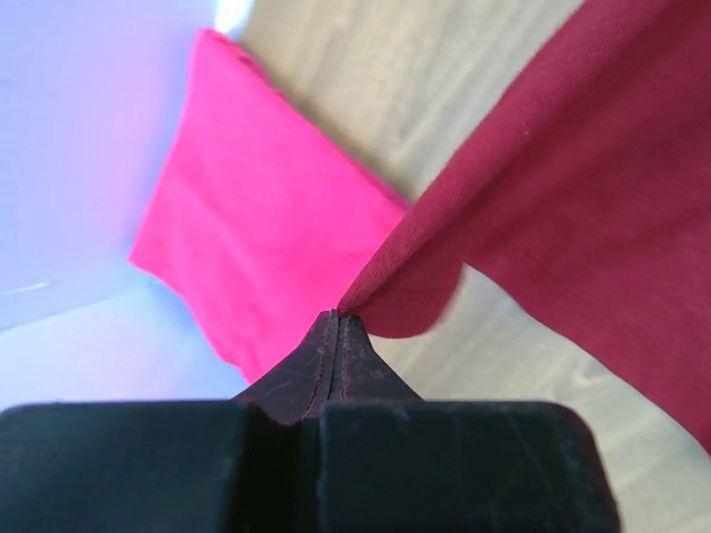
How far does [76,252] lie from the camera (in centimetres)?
35.3

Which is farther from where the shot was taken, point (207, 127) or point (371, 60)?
point (207, 127)

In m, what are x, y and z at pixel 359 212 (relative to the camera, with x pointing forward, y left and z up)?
(0.263, 0.000, 0.036)

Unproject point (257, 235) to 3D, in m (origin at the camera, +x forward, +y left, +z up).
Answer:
(0.313, 0.073, 0.027)

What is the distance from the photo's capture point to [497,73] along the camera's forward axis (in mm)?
225

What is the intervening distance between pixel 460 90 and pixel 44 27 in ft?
0.738

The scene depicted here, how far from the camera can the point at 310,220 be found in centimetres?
28.7

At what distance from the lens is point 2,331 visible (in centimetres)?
34.7

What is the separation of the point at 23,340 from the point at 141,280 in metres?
0.112

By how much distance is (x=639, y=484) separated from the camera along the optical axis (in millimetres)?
241

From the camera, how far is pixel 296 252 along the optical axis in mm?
299

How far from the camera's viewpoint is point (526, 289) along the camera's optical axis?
23.3cm

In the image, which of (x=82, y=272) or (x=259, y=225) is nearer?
(x=259, y=225)

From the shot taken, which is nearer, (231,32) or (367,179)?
(367,179)

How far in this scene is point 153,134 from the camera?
0.332 metres

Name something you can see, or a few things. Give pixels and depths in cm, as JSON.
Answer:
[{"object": "pink t-shirt", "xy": [267, 233], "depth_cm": 30.8}]

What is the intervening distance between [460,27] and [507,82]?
39mm

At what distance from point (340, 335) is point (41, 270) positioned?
1.085ft
